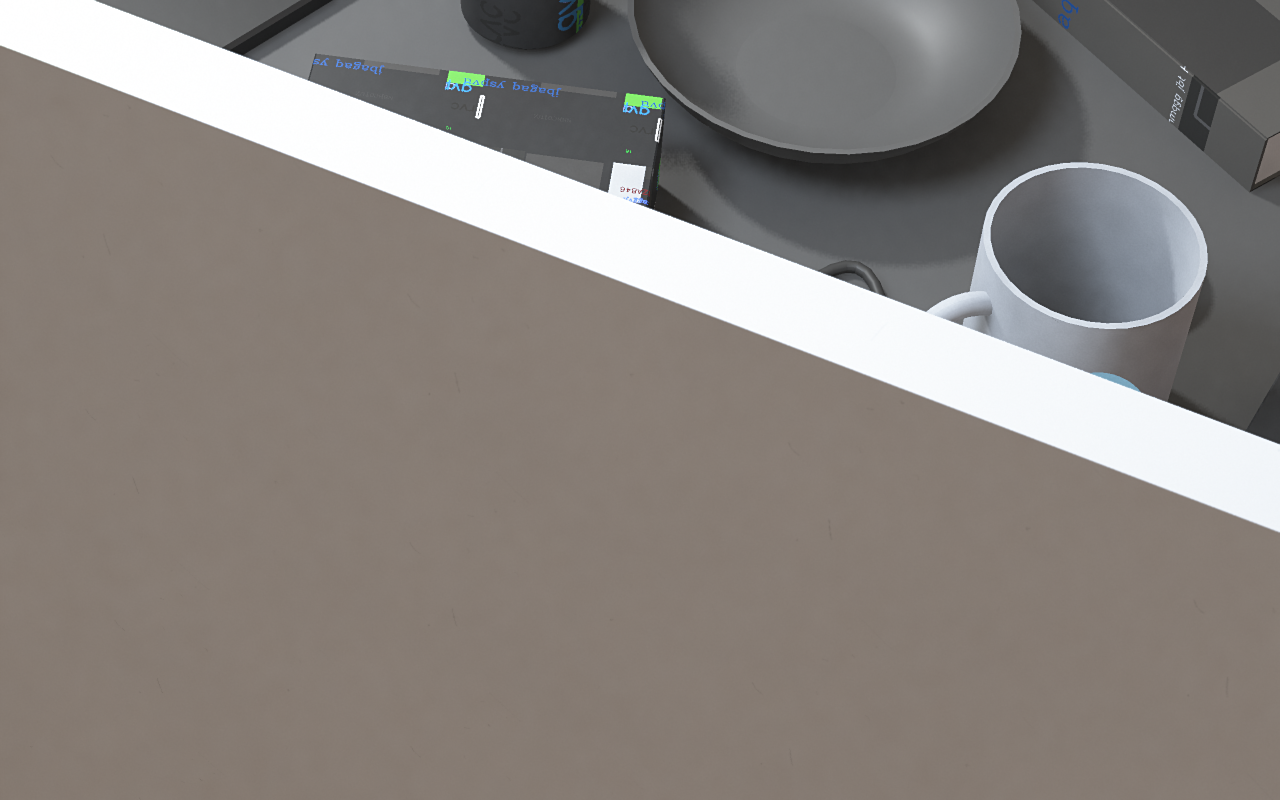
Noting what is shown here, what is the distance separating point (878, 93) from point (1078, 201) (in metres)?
0.179

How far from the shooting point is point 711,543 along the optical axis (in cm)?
63.3

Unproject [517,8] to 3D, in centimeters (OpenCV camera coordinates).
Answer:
(-5.7, -18.1, 139.5)

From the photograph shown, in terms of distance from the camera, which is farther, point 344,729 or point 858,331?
point 344,729

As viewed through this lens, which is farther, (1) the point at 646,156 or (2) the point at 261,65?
(1) the point at 646,156

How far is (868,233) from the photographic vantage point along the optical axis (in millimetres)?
1360

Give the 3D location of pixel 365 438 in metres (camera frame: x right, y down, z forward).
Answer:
(-0.060, 0.008, 0.660)

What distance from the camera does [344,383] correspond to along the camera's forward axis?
64.9 cm

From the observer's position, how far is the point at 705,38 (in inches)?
56.07

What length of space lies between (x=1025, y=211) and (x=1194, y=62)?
0.602ft

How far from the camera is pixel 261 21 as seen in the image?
4.619 feet

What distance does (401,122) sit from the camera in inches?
23.95

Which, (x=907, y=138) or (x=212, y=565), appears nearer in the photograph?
(x=212, y=565)

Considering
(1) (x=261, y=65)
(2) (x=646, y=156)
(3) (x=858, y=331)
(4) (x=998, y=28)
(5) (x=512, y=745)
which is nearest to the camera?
(3) (x=858, y=331)

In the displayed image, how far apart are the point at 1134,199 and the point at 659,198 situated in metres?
0.229

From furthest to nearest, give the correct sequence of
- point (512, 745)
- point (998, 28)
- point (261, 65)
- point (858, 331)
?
point (998, 28), point (512, 745), point (261, 65), point (858, 331)

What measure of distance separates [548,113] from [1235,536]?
2.586ft

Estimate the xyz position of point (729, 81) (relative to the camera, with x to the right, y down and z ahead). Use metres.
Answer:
(0.042, -0.149, 1.411)

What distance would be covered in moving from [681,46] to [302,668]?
2.345 ft

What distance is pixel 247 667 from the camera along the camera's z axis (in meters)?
0.755

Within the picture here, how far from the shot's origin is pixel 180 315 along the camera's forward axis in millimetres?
657

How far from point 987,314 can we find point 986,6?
249 millimetres

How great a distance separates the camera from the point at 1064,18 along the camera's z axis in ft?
4.753
